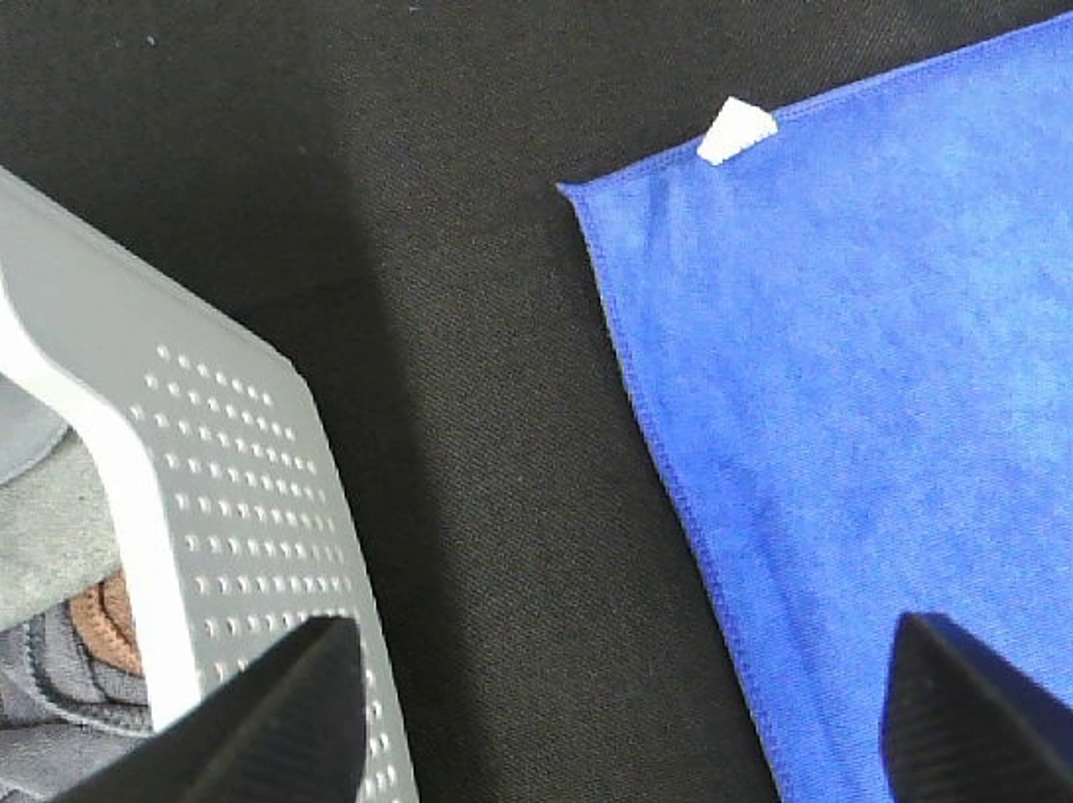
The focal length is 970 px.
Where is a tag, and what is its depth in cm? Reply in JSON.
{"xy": [741, 132], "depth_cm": 36.7}
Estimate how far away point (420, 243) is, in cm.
37.5
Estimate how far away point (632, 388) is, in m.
0.358
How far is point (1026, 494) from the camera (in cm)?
33.9
